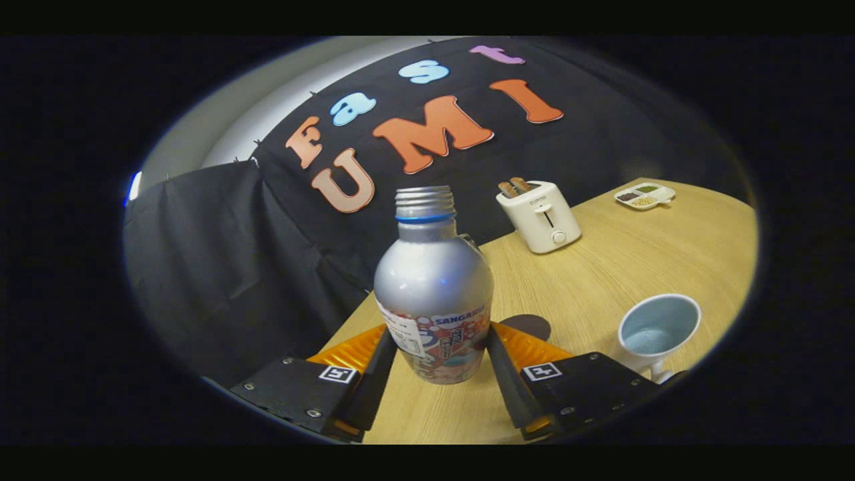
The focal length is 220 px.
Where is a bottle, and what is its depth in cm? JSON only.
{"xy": [431, 276], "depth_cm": 9.7}
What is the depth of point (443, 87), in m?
0.625
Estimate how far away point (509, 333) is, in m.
0.121
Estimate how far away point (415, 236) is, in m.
0.104
